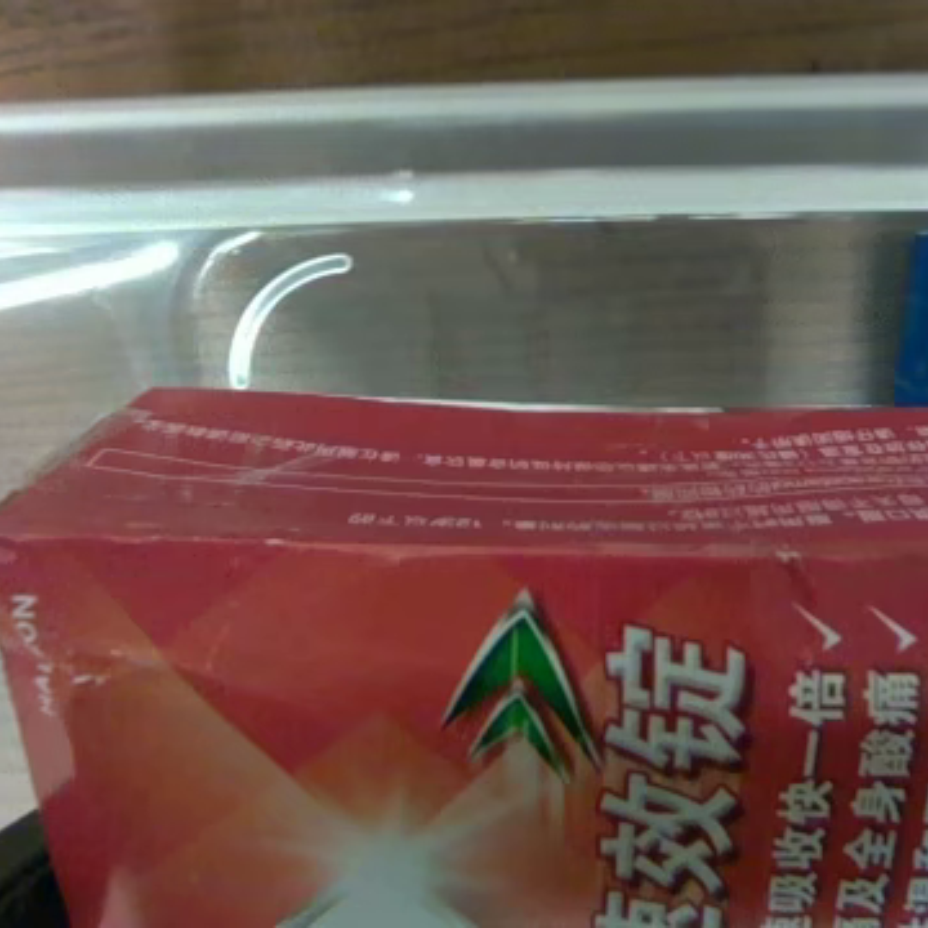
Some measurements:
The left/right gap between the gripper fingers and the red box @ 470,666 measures 0.006 m to the left.
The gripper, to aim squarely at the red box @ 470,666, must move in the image up.
